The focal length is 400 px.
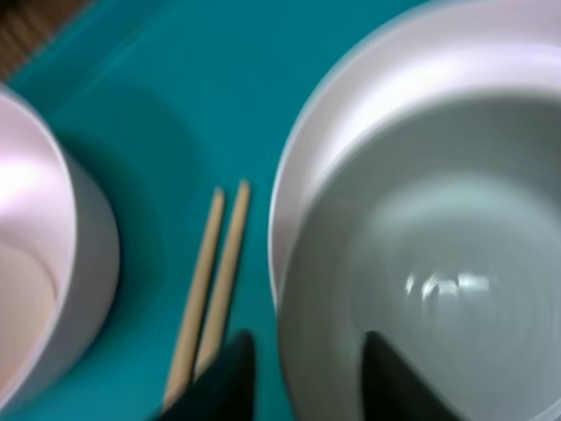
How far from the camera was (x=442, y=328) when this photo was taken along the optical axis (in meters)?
0.141

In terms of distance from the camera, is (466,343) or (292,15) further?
(292,15)

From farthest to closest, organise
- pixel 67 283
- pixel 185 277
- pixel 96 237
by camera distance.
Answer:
pixel 185 277, pixel 96 237, pixel 67 283

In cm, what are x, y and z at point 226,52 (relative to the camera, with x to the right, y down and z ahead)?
(-2.4, -7.2, 18.4)

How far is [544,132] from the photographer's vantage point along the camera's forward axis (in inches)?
5.57

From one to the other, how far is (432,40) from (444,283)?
0.094 meters

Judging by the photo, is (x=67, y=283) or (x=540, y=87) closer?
(x=67, y=283)

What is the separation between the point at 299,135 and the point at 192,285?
7.0 centimetres

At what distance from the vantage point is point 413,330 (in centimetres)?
14.2

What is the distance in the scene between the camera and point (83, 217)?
0.131 meters

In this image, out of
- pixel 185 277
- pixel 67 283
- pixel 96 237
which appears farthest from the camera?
pixel 185 277

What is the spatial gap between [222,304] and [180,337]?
2.0cm

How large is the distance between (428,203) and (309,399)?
8.3cm

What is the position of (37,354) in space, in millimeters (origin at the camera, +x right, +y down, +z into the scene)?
(-67, 40, 116)

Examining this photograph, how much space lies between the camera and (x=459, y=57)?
0.152 m

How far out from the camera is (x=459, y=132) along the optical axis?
15.0cm

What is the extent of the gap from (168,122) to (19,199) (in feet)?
0.227

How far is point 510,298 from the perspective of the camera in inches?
5.47

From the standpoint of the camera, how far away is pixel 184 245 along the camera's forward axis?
16.7 centimetres

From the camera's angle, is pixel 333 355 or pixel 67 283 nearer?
pixel 67 283

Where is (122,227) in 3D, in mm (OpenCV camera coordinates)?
(-66, 7, 172)

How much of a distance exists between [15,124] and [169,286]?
0.083 metres

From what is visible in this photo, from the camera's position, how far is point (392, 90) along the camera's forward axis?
0.510ft
